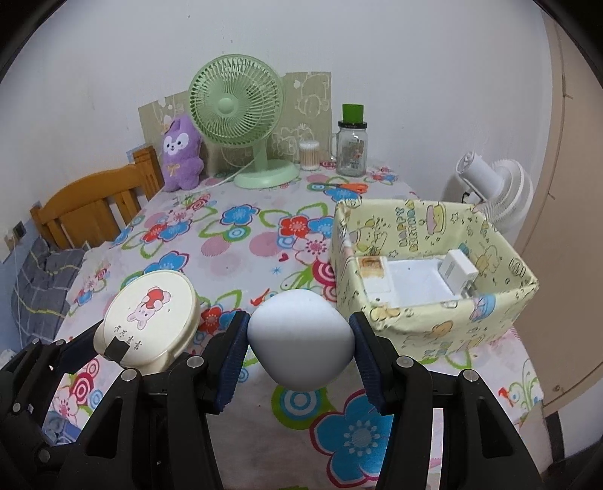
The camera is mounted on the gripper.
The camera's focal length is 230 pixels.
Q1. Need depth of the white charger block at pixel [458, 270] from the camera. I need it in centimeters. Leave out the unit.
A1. 23.8

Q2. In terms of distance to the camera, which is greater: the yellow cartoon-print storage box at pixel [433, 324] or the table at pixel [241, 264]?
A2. table

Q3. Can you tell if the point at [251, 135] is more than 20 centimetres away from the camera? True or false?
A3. true

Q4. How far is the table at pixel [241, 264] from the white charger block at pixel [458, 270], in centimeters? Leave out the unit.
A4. 29.4

